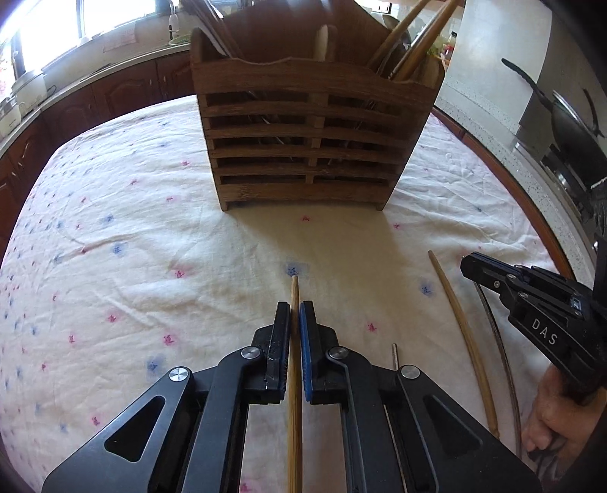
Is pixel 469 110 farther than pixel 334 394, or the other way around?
pixel 469 110

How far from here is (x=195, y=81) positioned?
9.4cm

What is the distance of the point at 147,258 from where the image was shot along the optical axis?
0.148 metres

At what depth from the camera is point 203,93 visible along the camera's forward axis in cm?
10.1

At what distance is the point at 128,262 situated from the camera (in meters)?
0.144

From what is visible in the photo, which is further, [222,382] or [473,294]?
[473,294]

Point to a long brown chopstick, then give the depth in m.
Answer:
(469,341), 0.129 m

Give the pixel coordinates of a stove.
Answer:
(559, 176)

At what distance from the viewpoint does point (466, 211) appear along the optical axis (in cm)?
21.1

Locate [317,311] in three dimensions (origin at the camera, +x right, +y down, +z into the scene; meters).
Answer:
(0.016, 0.038, 0.140)

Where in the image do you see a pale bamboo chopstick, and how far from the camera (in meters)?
(294, 288), 0.144 meters

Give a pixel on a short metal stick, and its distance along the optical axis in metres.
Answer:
[395,354], 0.125 metres

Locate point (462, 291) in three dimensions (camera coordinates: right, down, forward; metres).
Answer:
(0.142, 0.035, 0.155)

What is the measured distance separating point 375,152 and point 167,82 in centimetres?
113.3

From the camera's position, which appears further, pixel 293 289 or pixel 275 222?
pixel 275 222

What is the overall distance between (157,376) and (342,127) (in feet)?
0.615

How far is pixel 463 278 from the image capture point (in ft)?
0.531

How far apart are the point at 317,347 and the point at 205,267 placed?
97mm

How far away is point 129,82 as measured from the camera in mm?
668

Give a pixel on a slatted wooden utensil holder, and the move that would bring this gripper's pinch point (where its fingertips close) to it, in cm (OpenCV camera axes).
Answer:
(314, 143), offset (1.5, -10.2, 0.7)

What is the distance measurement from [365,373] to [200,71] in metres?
0.154

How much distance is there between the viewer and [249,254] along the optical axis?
0.519 feet
